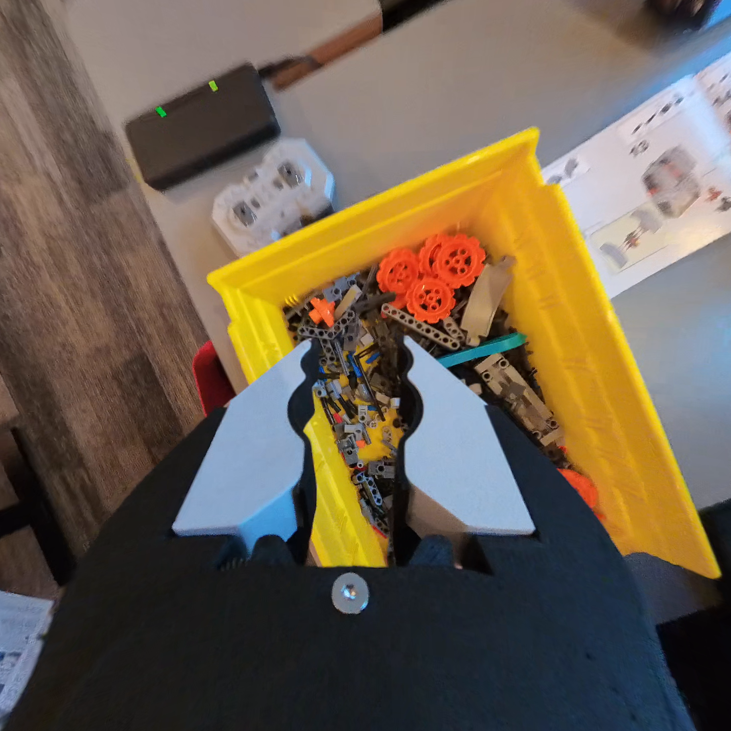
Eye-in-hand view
Along the camera's viewing axis, pixel [379, 317] is 28.1 cm out.
The estimated distance from pixel [38, 611] to pixel [383, 185] is 129.1 cm.
Pixel [171, 414] and pixel [694, 528] differ in depth, and the closer of them is pixel [694, 528].
The distance between the camera and pixel [236, 421] comes out to 8.8 cm.
A straight line from pixel [694, 528] to pixel [171, 414] would be 119.2 cm long.
The camera sees pixel [38, 611] at a depth of 80.9 cm.
